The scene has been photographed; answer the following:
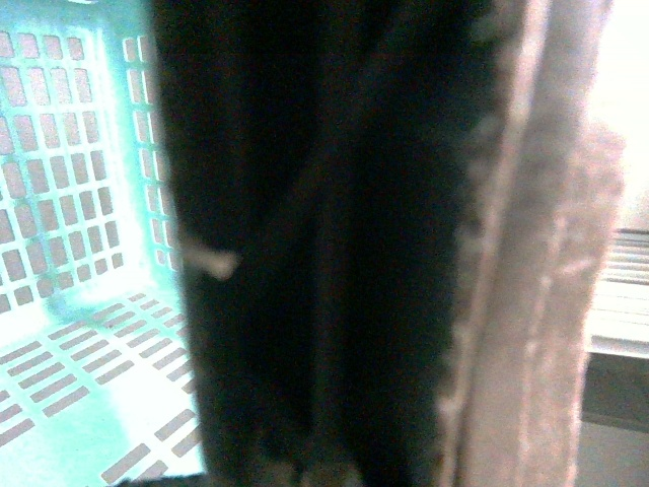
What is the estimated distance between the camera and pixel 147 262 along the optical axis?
0.317 metres

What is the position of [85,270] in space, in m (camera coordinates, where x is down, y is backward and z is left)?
(0.016, -0.292, 0.173)

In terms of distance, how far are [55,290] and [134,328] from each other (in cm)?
6.1

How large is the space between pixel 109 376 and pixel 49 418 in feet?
0.115

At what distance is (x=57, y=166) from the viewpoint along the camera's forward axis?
263 millimetres

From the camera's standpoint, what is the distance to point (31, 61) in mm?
238

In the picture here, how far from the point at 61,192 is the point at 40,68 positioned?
76 millimetres

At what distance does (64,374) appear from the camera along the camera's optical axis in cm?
23.8

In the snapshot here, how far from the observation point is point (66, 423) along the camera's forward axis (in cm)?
20.7

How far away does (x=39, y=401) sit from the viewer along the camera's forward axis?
0.721 feet

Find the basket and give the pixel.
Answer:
(72, 202)

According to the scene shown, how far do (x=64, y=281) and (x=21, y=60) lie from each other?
0.142m

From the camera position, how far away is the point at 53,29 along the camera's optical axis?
9.63 inches

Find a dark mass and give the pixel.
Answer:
(325, 255)

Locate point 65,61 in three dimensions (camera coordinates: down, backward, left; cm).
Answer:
(-11.8, -25.3, 16.3)

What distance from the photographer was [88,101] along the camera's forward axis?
26.8cm

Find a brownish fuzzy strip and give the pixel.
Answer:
[538, 255]
